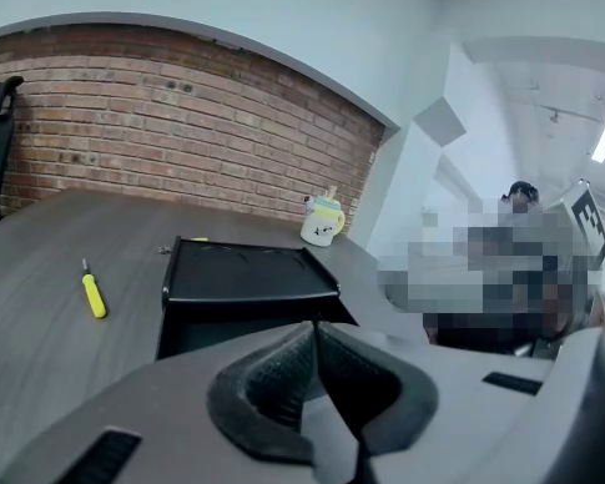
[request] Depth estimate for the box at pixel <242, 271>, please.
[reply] 27 cm
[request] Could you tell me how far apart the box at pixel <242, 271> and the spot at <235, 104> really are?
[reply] 76 cm
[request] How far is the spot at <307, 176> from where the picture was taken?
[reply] 93 cm
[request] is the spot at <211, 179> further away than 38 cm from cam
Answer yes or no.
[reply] Yes
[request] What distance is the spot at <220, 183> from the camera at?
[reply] 78 cm
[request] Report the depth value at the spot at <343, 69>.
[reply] 63 cm
